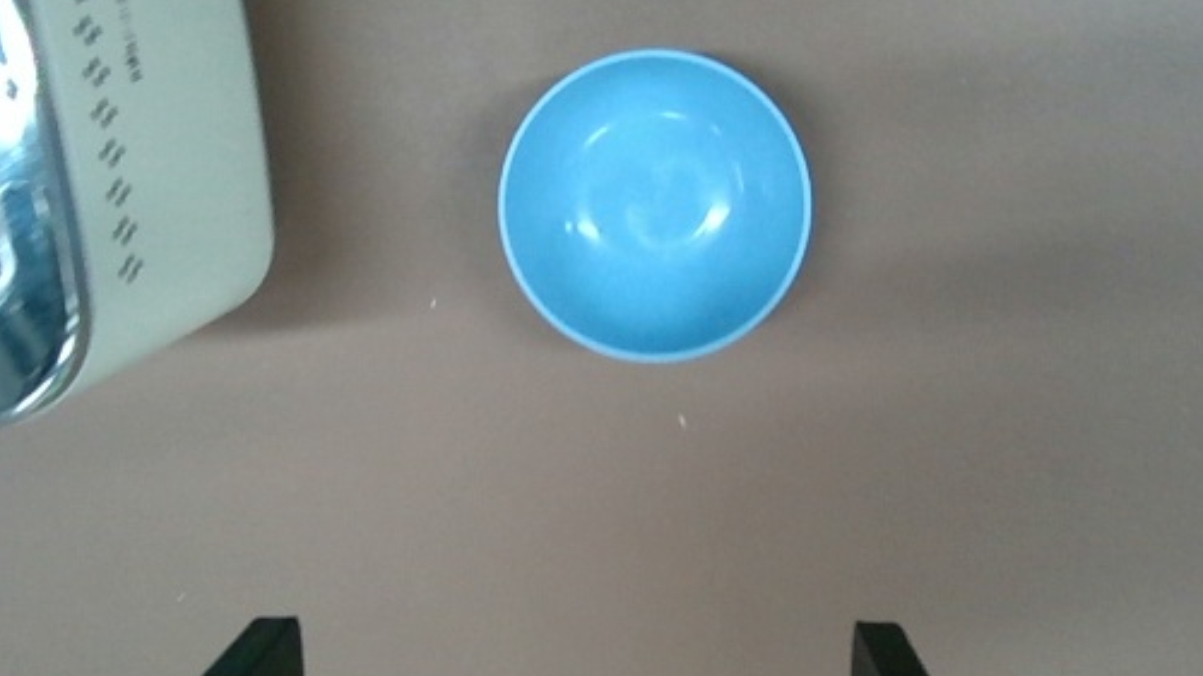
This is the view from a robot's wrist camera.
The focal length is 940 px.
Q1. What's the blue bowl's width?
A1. Approximately 13.4 centimetres.

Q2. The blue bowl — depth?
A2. Looks like 43.2 centimetres.

